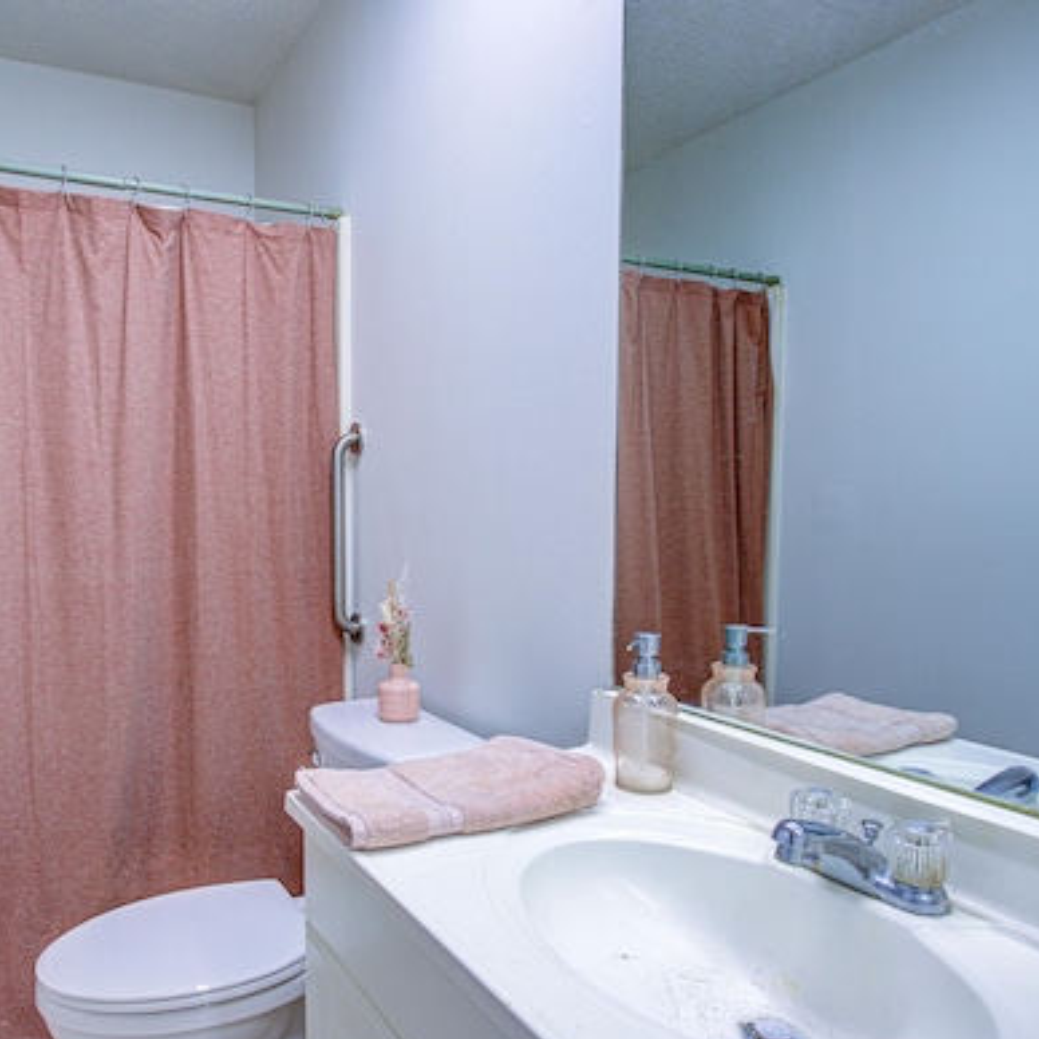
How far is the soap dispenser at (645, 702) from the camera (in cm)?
114.4
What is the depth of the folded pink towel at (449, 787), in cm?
103.7
